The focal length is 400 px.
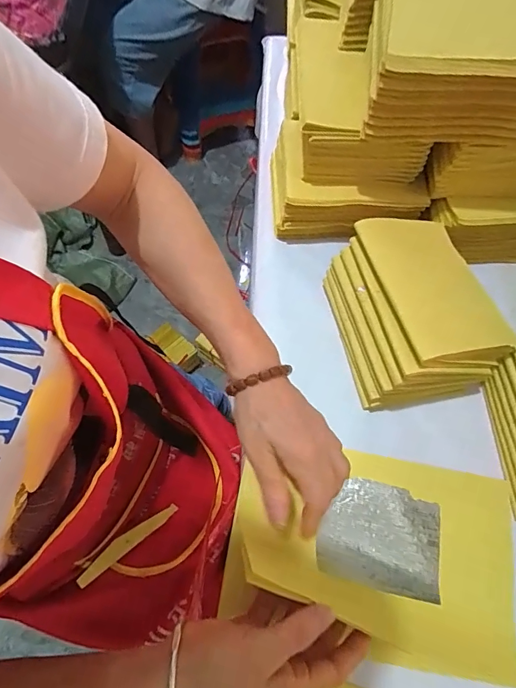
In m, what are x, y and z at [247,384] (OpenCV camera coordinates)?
(-0.008, 0.032, 0.298)

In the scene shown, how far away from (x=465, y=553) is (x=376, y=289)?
9.54 inches

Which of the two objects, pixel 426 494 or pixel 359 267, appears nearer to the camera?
pixel 426 494

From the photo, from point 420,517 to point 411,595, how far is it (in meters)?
0.06

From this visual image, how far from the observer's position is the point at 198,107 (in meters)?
1.70

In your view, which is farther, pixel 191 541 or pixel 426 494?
pixel 191 541

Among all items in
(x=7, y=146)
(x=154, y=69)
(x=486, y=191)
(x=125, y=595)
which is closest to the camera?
(x=7, y=146)

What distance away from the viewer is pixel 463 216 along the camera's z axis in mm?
453

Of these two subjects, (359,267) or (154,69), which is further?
(154,69)

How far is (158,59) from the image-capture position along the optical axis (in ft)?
4.14

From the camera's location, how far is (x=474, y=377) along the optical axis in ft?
1.32

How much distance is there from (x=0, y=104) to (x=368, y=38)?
0.38 m

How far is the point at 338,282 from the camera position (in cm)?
44.6

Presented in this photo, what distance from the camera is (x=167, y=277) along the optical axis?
0.33 metres

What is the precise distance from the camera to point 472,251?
19.48 inches

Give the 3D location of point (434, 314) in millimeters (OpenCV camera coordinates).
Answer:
(161, -25, 375)

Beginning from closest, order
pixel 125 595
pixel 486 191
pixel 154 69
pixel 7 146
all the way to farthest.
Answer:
1. pixel 7 146
2. pixel 125 595
3. pixel 486 191
4. pixel 154 69

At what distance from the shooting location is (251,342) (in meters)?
0.31

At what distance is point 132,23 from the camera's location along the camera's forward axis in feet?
3.94

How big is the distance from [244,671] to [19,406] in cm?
19.8

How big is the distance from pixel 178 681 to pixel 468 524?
25.8 centimetres

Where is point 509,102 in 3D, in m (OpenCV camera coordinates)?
(0.203, -0.192, 0.347)

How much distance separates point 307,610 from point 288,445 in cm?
10.5
